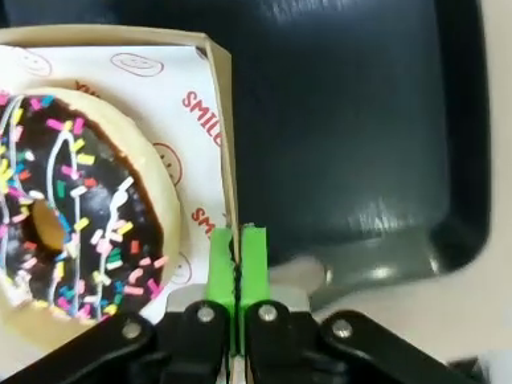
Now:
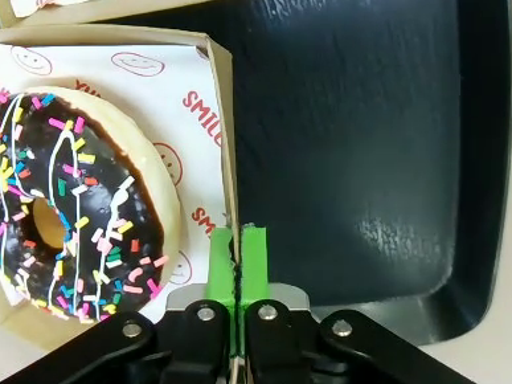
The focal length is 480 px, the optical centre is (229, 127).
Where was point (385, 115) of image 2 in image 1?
[372, 50]
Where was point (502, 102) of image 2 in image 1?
[476, 27]
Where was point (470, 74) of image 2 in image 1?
[445, 7]
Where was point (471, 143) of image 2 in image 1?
[454, 72]
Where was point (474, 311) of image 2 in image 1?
[476, 240]
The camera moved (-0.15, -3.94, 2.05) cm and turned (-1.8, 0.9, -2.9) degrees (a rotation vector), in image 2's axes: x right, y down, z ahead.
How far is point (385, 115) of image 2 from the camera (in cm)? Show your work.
Same point in image 1: (372, 50)
Lens distortion: too large to triangulate
Depth by eye ~ 22.7 cm
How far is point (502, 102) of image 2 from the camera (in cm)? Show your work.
Same point in image 1: (476, 27)
Lens distortion: too large to triangulate
Depth by eye ~ 19.6 cm
